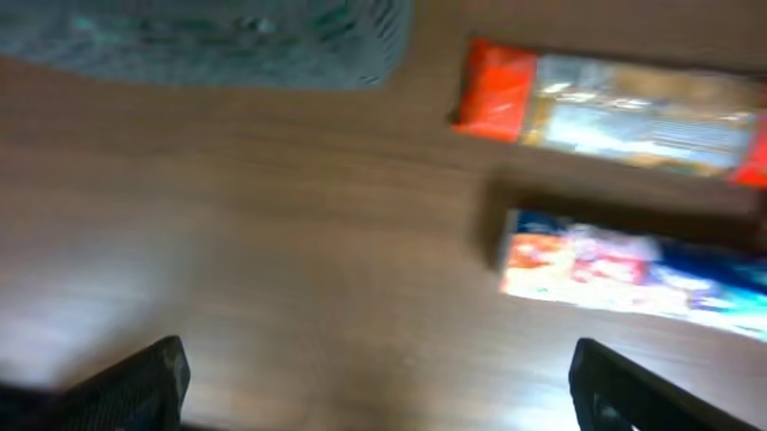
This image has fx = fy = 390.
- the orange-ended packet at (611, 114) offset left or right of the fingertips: 20 centimeters to the right.
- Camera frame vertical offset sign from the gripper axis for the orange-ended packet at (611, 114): Up.
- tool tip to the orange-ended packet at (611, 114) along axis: 27 centimeters.
